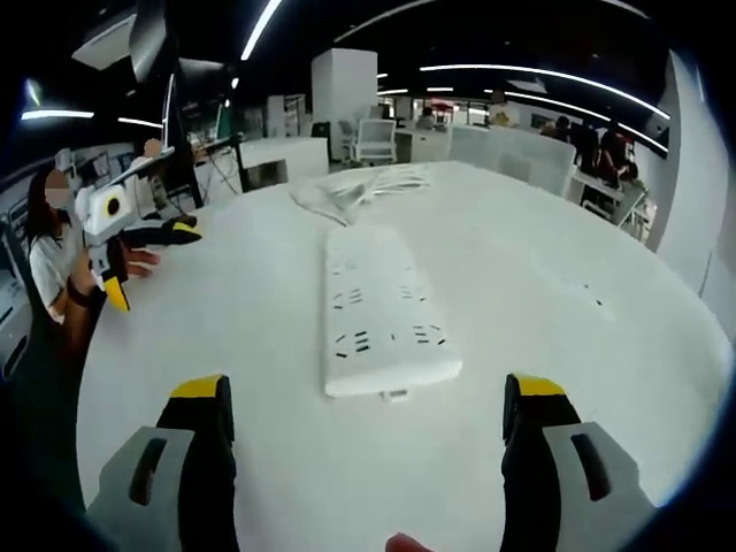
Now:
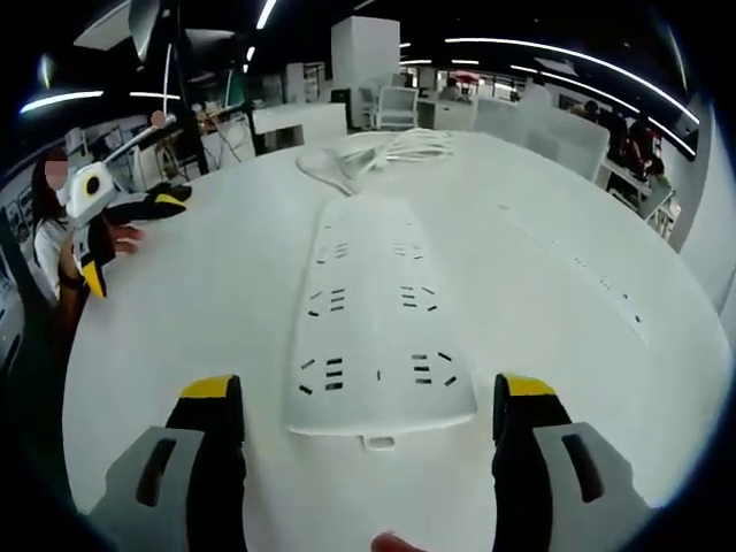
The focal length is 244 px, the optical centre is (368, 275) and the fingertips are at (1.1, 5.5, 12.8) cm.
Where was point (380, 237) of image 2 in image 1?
[378, 256]
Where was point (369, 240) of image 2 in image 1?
[371, 259]
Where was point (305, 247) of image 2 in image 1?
[314, 269]
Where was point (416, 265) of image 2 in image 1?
[409, 282]
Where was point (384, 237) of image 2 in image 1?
[379, 259]
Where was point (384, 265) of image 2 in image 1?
[383, 282]
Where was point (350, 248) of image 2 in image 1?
[356, 266]
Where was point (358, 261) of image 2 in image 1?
[361, 280]
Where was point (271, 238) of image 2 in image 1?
[284, 262]
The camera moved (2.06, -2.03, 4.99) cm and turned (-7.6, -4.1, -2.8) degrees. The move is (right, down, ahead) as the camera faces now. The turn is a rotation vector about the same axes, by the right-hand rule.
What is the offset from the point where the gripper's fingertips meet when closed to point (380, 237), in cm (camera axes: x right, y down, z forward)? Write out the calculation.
In image 1: (378, 256)
Lens distortion: small
Without the rotation = (378, 256) rotated by (7.6, 4.1, 2.8) degrees = (398, 224)
Parallax in x = 398 - 380 = 18 px
Pixels from centre = 398 - 368 = 30 px
Depth = (focal length · move right - pixels from centre · move ahead) / parallax = (244 · 2.06 - 30 · 4.99) / 18 = (502.64 - 149.7) / 18 = 352.94 / 18 = 19.6 cm
Right of the camera = (x - centre x) · depth / focal length = (380 - 368) · 19.6 / 244 = 1.0 cm
Down from the camera = (y - centre y) · depth / focal length = (237 - 275) · 19.6 / 244 = -3.1 cm
Offset = (right, down, depth) - fingertips = (1.0, -3.1, 19.6) - (1.1, 5.5, 12.8) = (-0.1, -8.6, 6.8) cm
Would closing now pinch that exact spot? no
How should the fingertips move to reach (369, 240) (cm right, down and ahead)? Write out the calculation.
In image 1: (371, 259)
Lens distortion: small
Without the rotation = (371, 259) rotated by (7.6, 4.1, 2.8) degrees = (390, 226)
Parallax in x = 390 - 369 = 21 px
Pixels from centre = 390 - 368 = 22 px
Depth = (focal length · move right - pixels from centre · move ahead) / parallax = (244 · 2.06 - 22 · 4.99) / 21 = (502.64 - 109.78) / 21 = 392.86 / 21 = 18.7 cm
Right of the camera = (x - centre x) · depth / focal length = (369 - 368) · 18.7 / 244 = 0.1 cm
Down from the camera = (y - centre y) · depth / focal length = (240 - 275) · 18.7 / 244 = -2.7 cm
Offset = (right, down, depth) - fingertips = (0.1, -2.7, 18.7) - (1.1, 5.5, 12.8) = (-1.0, -8.2, 5.9) cm
Would closing now pinch that exact spot? no
